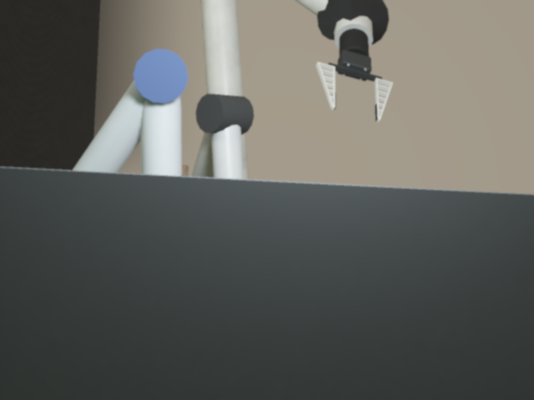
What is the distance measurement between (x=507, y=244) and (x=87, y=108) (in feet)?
19.638

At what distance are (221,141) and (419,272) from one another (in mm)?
755

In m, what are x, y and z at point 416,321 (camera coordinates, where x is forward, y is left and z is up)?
(1.159, -0.163, -0.132)

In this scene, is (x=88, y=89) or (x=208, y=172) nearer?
(x=208, y=172)

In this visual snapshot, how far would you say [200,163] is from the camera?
1.953 m

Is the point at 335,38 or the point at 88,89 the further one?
the point at 88,89

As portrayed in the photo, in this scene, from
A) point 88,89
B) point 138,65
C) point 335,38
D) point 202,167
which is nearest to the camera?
point 138,65

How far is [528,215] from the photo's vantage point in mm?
1170

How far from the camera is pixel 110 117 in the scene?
5.653 ft

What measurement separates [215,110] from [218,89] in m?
0.342

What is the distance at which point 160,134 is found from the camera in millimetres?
1686

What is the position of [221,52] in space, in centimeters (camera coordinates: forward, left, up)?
(217.4, 9.3, 30.0)

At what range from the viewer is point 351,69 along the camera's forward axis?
2004 mm

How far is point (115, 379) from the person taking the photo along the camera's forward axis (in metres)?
1.113

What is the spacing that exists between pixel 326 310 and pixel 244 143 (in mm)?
1070

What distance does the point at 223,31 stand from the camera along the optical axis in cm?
217.7

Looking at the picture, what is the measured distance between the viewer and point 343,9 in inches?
81.79

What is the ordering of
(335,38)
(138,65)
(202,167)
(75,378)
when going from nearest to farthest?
(75,378) → (138,65) → (202,167) → (335,38)

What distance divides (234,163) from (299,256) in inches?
28.70

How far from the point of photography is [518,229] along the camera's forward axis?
1.170m

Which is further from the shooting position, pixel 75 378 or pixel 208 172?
pixel 208 172

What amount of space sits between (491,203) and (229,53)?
1106 millimetres

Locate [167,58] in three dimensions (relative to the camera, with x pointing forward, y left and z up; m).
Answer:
(1.665, 0.155, 0.220)
